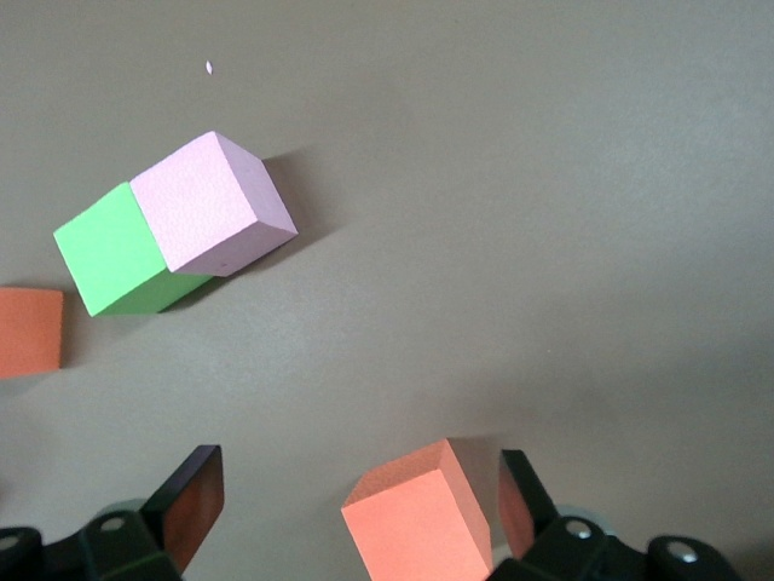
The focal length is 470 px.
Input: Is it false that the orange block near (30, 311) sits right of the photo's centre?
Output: Yes
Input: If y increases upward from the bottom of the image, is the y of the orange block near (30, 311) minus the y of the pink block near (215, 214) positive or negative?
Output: Negative
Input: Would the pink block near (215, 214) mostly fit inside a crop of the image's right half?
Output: No
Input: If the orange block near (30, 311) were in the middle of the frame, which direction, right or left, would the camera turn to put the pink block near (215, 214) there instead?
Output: Right
